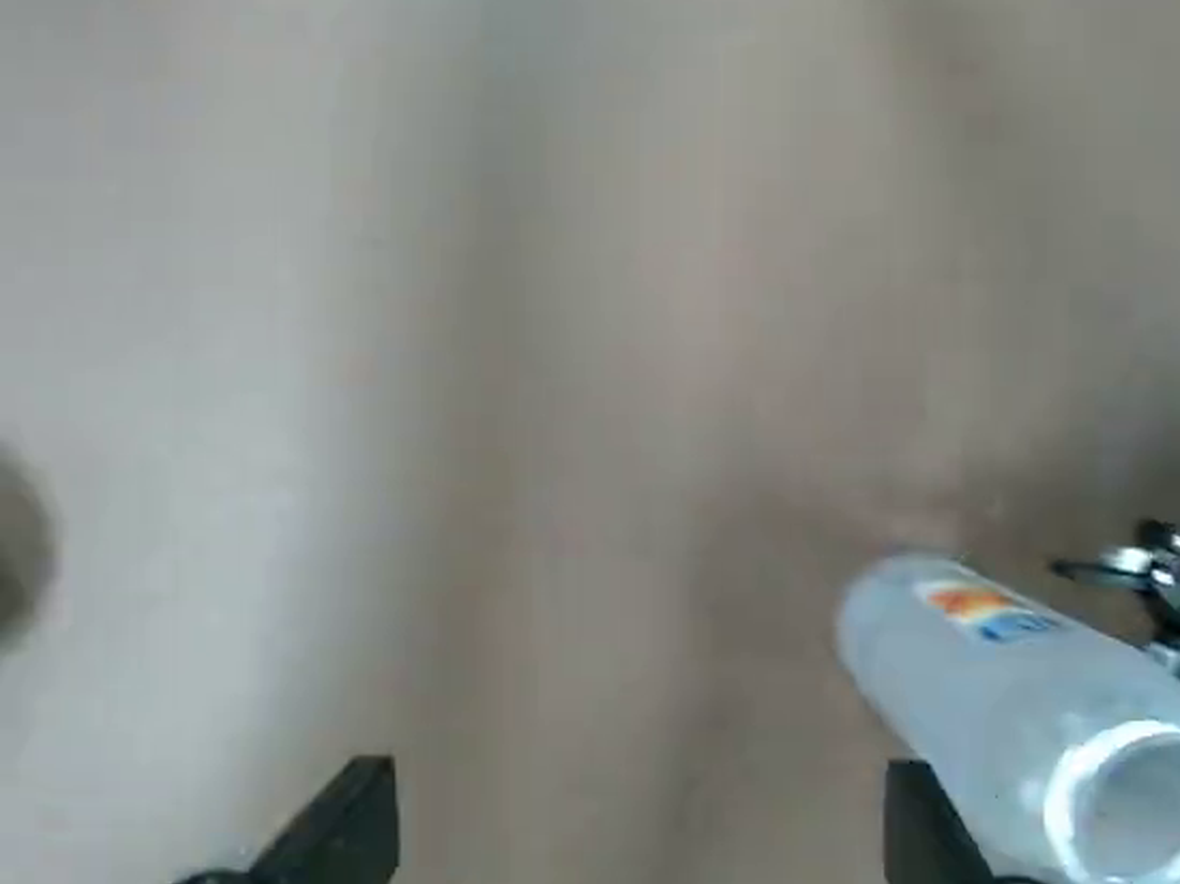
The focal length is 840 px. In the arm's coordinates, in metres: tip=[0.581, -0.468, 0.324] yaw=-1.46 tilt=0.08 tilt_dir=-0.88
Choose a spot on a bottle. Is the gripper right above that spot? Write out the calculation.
Bottle: at (1080, 762)
Where the gripper would land: (647, 542)
Error right in the picture ≈ 0.140 m
Error up in the picture ≈ -0.046 m
Picture right, in the arm's axes = (cos(yaw), sin(yaw)) = (cos(-1.46), sin(-1.46)) = (0.111, -0.994)
Picture up, in the arm's axes = (-sin(yaw), cos(yaw)) = (0.994, 0.111)
Move = error right × picture right + error up × picture up = 0.140 × (0.111, -0.994) + (-0.046) × (0.994, 0.111) = (-0.030, -0.144) m
New position = tip + move = (0.581, -0.468) + (-0.030, -0.144) = (0.551, -0.612) m
Length of the move = √((-0.030)² + (-0.144)²) = 0.147 m
Lined up (within 0.02 m)? 0.147 ≥ 0.02, so no
